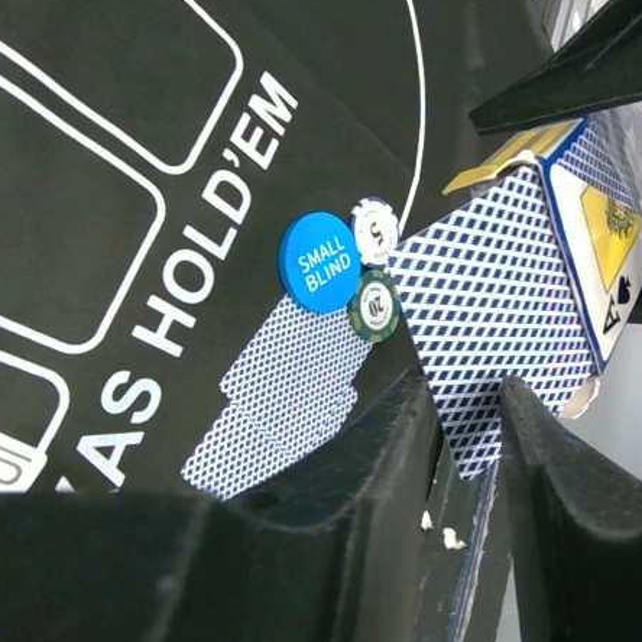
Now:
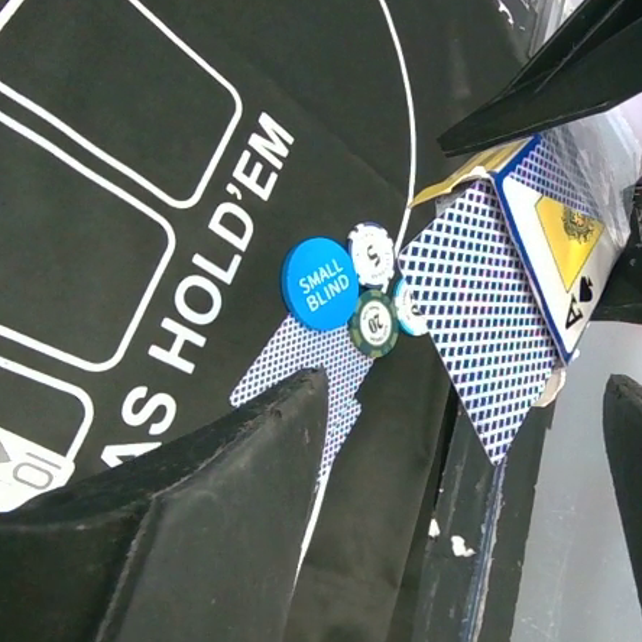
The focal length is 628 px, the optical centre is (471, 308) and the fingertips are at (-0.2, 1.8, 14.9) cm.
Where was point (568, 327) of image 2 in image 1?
[606, 332]
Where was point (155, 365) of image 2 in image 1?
[139, 347]
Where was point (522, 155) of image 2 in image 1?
[571, 139]
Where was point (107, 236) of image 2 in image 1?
[89, 202]
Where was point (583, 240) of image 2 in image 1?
[624, 236]
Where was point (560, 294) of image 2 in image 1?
[599, 294]
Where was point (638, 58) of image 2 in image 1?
out of view
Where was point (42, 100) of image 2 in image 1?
[17, 42]
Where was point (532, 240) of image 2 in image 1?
[576, 235]
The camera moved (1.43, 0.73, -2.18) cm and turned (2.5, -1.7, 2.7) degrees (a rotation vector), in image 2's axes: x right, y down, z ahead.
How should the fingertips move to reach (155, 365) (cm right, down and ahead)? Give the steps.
Same point in image 1: (139, 347)
Lens distortion: small
Without the rotation = (139, 347) rotated by (-2.5, 1.7, -2.7) degrees = (164, 389)
Disparity in y = 389 − 365 = 24 px
Pixels from centre = 389 − 308 = 81 px
Depth = (focal length × move down − pixels from centre × move ahead) ÷ disparity = (628 × 0.73 − 81 × (-2.18)) ÷ 24 = (458.44 − (-176.58)) ÷ 24 = 635.02 ÷ 24 = 26.5 cm
Right of the camera ≈ -13.5 cm
Down from the camera ≈ 2.4 cm
Offset = (right, down, depth) − fingertips = (-13.5, 2.4, 26.5) − (-0.2, 1.8, 14.9) = (-13.3, 0.6, 11.6) cm
Between the fingers? no
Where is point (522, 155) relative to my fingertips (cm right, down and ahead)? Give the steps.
Same point in image 1: (571, 139)
Lens distortion: small
Without the rotation = (571, 139) rotated by (-2.5, 1.7, -2.7) degrees = (582, 162)
Disparity in x = 582 − 522 = 60 px
Pixels from centre = 582 − 471 = 111 px
Depth = (focal length × move right − pixels from centre × move ahead) ÷ disparity = (628 × 1.43 − 111 × (-2.18)) ÷ 60 = (898.04 − (-241.98)) ÷ 60 = 1140.02 ÷ 60 = 19.0 cm
Right of the camera = (x − centre x) × depth ÷ focal length = (522 − 471) × 19.0 ÷ 628 = 1.5 cm
Down from the camera = (y − centre y) × depth ÷ focal length = (155 − 308) × 19.0 ÷ 628 = -4.6 cm
Offset = (right, down, depth) − fingertips = (1.5, -4.6, 19.0) − (-0.2, 1.8, 14.9) = (1.7, -6.4, 4.1) cm
Between the fingers? no
